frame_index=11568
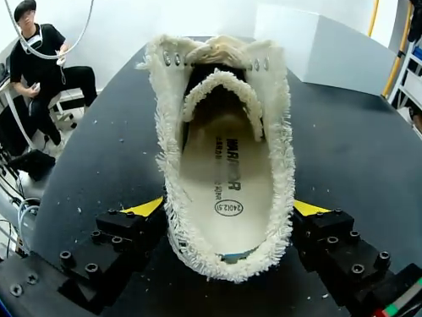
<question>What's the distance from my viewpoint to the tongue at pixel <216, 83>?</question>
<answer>It's about 0.103 m away.</answer>
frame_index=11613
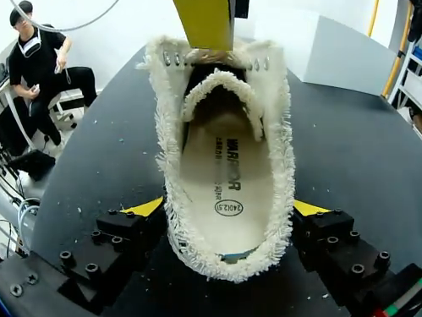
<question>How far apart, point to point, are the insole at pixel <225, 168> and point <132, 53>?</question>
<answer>It's about 1.685 m.</answer>
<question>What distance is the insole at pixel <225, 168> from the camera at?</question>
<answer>It's roughly 0.122 m from the lens.</answer>
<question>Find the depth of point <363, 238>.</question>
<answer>It's roughly 0.101 m from the lens.</answer>
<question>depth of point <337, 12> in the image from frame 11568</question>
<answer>Point <337, 12> in the image from frame 11568 sits about 0.863 m away.</answer>
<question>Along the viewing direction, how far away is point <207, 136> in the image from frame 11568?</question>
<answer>Maybe 0.143 m.</answer>
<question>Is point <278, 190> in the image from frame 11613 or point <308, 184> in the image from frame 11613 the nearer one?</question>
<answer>It looks like point <278, 190> in the image from frame 11613 is nearer.</answer>
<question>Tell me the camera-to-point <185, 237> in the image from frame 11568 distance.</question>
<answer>It's about 0.079 m away.</answer>
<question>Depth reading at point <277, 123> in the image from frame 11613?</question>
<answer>It's 0.091 m away.</answer>
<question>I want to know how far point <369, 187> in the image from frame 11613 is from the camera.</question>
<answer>0.135 m or so.</answer>
